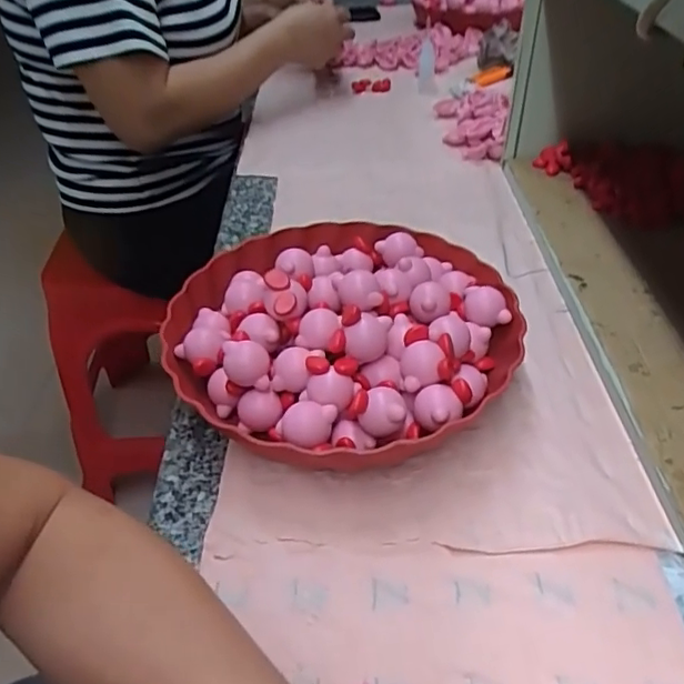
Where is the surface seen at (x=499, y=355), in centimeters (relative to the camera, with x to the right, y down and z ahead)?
(11.1, 1.0, 44.4)

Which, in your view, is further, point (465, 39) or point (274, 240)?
point (465, 39)

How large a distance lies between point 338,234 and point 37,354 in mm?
794

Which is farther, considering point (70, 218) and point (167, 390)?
point (167, 390)

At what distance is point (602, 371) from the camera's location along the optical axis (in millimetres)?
450

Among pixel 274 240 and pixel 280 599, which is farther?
pixel 274 240

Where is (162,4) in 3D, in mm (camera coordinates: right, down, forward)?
(-201, -377, 701)

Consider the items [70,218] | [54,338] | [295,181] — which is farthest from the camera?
[54,338]

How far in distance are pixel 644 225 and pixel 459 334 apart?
280 millimetres

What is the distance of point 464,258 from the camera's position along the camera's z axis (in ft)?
1.628

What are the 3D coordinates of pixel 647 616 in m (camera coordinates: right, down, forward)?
(0.158, 0.142, 0.323)

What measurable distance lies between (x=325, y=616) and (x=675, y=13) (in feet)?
1.249

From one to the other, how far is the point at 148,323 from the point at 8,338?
27.8 cm

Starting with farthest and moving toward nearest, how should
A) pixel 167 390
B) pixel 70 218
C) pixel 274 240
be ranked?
pixel 167 390
pixel 70 218
pixel 274 240

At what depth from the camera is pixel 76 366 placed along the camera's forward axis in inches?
43.95

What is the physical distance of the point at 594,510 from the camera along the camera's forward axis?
372 millimetres

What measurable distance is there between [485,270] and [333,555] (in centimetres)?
25.0

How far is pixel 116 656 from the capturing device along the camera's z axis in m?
0.263

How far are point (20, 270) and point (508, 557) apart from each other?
93.4 centimetres

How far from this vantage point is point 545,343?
486 mm

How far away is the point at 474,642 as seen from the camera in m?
0.313

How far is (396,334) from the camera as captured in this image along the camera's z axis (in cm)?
41.2

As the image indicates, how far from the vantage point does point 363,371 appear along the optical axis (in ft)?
1.322
